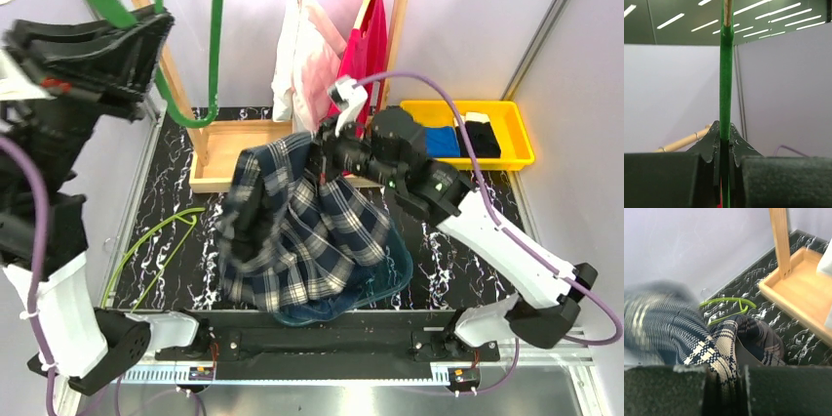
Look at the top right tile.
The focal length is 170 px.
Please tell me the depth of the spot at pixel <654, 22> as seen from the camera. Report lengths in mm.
Measured from the camera, the spot at pixel <654, 22> is 1625 mm away.
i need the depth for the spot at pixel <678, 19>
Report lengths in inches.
The z-distance from the camera to the spot at pixel <678, 19> is 70.6 in.
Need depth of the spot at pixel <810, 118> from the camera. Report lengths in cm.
The distance from the camera to the spot at pixel <810, 118> is 87.3 cm.
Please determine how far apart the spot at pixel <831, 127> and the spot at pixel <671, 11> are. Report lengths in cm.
Straight-line distance, the spot at pixel <831, 127> to the spot at pixel <671, 11>: 178.1 cm.
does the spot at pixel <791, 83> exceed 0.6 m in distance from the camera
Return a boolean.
True
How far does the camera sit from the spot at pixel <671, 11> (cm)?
From the lens, the spot at pixel <671, 11> is about 173.4 cm away.
